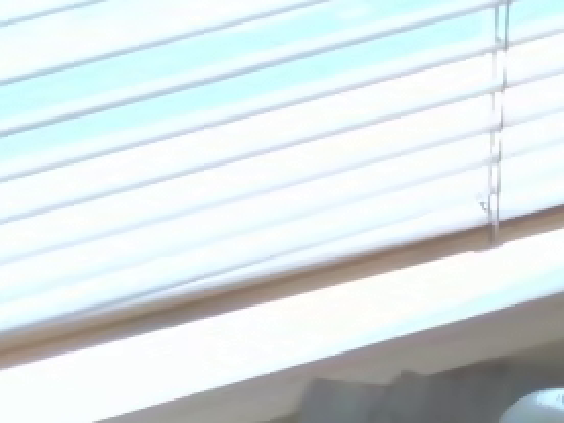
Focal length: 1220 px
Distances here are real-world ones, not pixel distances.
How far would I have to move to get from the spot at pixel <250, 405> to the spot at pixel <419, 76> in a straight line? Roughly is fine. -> Around 168 mm
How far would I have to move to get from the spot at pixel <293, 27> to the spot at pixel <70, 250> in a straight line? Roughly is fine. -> Around 113 mm
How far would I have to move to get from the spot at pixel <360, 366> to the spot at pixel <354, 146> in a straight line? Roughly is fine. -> Around 120 mm
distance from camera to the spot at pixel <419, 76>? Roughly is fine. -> Around 388 mm
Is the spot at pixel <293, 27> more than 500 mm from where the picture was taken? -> No
